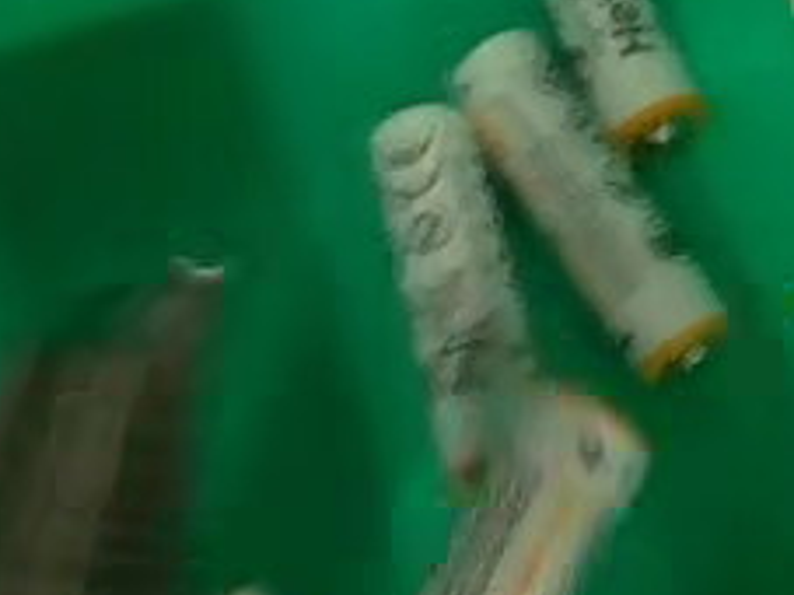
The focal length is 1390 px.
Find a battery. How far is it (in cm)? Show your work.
Location: (571, 183)
Edge pixels: (477, 46), (695, 359)
Size in the image = sqrt((695 - 477)^2 + (359 - 46)^2) = 381 px
True size: about 5.6 cm
Distance from the camera = focal length * true size / size in the image = 1390 * 5.6 / 381 = 20.4 cm
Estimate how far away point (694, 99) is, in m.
0.199
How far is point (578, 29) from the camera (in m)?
0.205
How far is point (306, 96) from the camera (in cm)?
21.5
